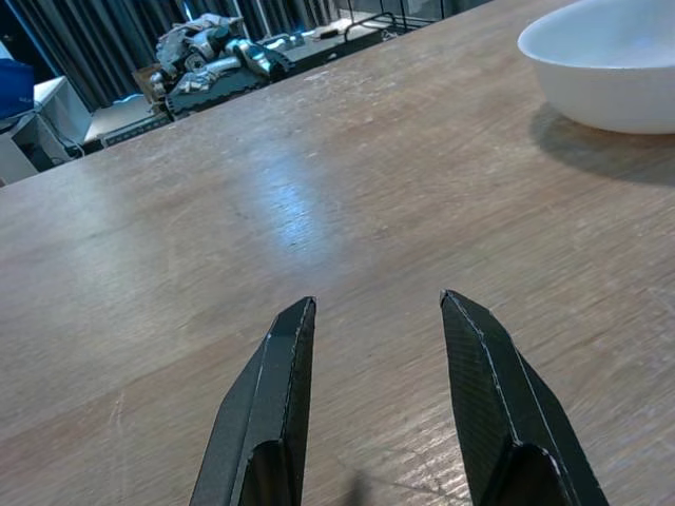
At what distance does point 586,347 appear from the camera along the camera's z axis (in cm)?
14.4

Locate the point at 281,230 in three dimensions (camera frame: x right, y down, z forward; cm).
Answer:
(-3.5, -1.2, 24.8)

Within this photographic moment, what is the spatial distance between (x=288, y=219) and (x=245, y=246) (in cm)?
3.0

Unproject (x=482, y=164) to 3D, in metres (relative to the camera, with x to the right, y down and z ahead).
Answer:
(0.082, -0.050, 0.250)

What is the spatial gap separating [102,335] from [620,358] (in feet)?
0.733

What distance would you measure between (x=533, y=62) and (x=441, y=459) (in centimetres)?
21.2

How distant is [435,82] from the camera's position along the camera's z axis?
0.376 meters

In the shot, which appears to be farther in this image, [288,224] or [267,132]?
[267,132]

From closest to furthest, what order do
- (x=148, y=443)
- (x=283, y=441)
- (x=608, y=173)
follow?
(x=283, y=441) < (x=148, y=443) < (x=608, y=173)

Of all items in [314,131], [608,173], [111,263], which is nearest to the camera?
[608,173]

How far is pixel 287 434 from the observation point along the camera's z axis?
0.069m

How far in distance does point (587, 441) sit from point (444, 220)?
0.391 ft

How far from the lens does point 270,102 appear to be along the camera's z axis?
0.460 m

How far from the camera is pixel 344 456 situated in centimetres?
13.6

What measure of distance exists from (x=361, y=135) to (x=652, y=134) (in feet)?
0.594

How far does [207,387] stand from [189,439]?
2.1cm

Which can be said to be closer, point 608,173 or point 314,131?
point 608,173

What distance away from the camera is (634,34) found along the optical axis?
27.5 cm

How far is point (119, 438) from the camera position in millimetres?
164

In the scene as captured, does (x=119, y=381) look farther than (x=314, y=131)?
No

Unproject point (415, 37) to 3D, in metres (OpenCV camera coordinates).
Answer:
(0.089, -0.260, 0.524)

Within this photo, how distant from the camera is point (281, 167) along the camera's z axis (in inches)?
12.60

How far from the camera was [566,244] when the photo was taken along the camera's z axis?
18.3 cm
